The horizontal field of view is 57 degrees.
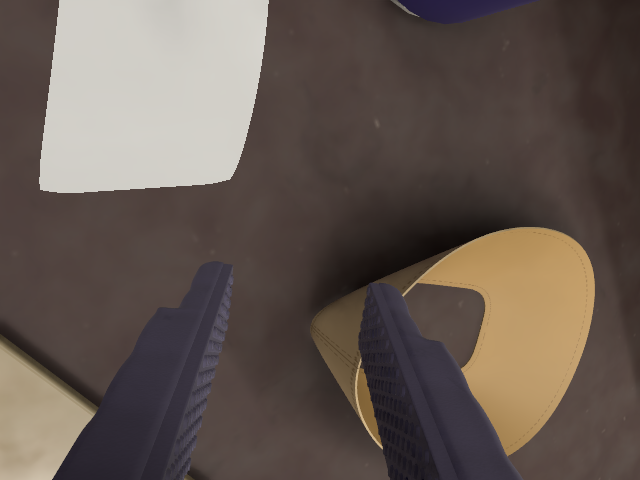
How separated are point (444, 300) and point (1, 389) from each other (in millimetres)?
290

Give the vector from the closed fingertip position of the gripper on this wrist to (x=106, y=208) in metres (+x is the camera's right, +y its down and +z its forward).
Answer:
(-0.104, -0.039, 0.104)

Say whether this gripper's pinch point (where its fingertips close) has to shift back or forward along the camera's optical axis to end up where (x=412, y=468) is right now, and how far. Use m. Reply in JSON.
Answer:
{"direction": "back", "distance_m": 0.087}

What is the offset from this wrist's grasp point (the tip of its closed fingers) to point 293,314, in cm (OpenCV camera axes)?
(-0.9, 2.5, 17.3)

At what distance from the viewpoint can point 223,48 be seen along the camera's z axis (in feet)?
1.042

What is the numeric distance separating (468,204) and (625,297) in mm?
220

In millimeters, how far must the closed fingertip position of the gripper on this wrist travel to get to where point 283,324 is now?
175

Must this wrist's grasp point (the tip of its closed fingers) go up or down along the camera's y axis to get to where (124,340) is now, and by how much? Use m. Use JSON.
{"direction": "down", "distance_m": 0.034}

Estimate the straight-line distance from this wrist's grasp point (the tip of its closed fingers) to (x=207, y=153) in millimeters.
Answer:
150

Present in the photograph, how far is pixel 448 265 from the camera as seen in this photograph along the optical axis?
1.364ft

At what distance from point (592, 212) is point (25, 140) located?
0.421m

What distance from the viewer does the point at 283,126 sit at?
34.5 cm

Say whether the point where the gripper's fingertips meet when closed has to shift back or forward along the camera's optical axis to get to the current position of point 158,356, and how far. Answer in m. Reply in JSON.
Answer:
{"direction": "back", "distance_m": 0.076}

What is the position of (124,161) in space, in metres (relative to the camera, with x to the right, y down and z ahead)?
(-0.102, -0.041, 0.309)

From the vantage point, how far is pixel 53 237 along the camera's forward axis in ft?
0.992

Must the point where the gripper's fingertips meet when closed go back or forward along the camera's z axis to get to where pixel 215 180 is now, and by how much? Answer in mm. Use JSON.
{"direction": "forward", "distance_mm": 127}

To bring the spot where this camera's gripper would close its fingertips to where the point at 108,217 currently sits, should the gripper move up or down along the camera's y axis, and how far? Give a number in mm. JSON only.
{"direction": "up", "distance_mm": 35}

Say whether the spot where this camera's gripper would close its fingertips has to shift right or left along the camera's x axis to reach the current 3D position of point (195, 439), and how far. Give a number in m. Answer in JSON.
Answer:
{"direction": "left", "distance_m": 0.021}

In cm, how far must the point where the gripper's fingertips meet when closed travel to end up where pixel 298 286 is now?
17.0

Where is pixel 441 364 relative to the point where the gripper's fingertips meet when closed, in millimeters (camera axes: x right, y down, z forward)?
(38, 8, -59)
